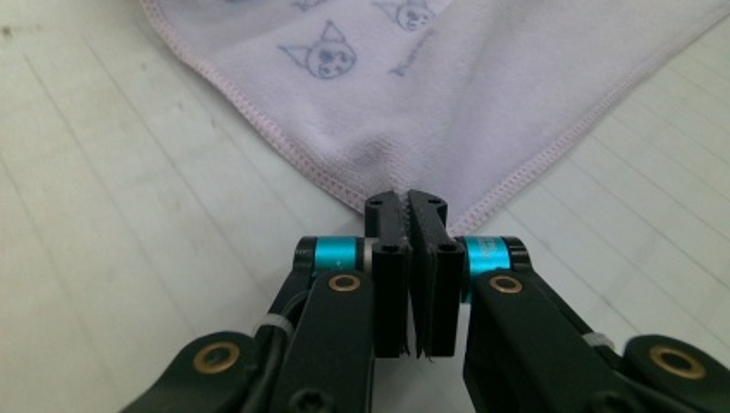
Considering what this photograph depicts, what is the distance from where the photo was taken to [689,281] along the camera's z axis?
0.126m

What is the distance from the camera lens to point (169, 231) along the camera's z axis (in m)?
0.109

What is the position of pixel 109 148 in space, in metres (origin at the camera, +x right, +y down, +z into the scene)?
(-0.083, -0.019, 0.121)

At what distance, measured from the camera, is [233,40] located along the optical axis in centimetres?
15.3

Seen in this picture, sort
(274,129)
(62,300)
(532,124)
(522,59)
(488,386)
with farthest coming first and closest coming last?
(522,59) → (532,124) → (274,129) → (62,300) → (488,386)

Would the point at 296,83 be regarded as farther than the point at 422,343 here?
Yes

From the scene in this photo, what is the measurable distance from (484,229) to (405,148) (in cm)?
3.5

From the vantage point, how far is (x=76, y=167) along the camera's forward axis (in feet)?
0.379

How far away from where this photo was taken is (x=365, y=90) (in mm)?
149

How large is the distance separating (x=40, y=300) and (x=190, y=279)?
3.6 centimetres

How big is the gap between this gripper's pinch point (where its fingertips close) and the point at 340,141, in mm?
37

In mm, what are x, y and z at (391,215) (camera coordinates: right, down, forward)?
(6, 2, 91)

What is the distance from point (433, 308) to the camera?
0.075 m

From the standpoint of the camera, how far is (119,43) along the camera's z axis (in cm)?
14.6

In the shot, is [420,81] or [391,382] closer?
[391,382]

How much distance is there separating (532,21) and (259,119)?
0.492 feet

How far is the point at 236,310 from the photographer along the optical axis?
0.101 metres

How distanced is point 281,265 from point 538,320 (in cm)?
7.2

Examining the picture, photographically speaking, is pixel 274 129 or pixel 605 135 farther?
pixel 605 135

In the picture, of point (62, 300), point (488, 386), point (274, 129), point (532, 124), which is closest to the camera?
point (488, 386)

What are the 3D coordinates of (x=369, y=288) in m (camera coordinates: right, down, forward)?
(0.001, 0.015, 0.067)

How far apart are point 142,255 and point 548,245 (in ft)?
0.414

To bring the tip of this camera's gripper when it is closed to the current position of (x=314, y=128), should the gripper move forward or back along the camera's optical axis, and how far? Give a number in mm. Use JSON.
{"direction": "forward", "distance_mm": 21}

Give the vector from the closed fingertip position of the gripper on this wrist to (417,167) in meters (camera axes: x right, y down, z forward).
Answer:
(0.007, -0.019, 0.002)

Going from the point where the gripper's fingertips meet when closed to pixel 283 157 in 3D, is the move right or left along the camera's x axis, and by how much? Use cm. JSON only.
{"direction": "left", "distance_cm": 3.8}

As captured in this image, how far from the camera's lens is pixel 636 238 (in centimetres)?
13.2

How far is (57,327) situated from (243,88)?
3.70 inches
